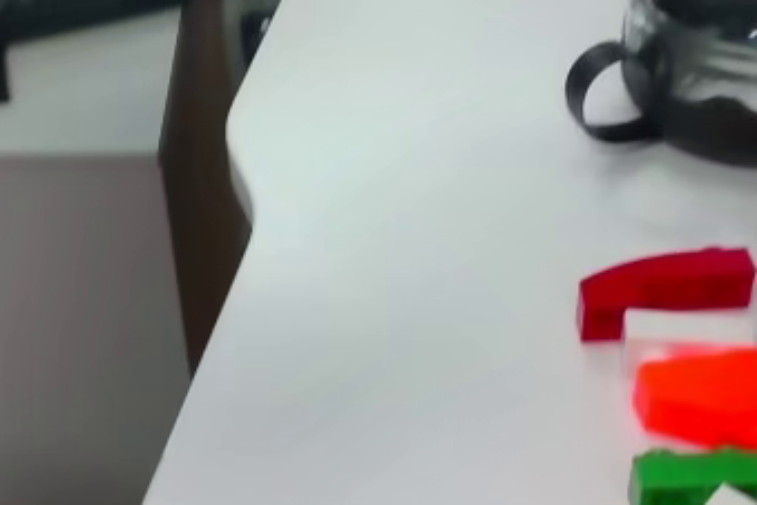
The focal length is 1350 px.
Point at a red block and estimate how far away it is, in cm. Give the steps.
Location: (708, 278)
Edges: (579, 312), (754, 267)
Size in the image = √((754 − 579)² + (312 − 267)²) = 181 px
Actual size ≈ 4.9 cm
Distance from the camera = focal length × actual size ÷ size in the image = 1350 × 4.9 ÷ 181 = 36.5 cm
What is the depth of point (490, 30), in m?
0.479
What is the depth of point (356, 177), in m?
0.423
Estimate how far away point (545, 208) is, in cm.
40.6
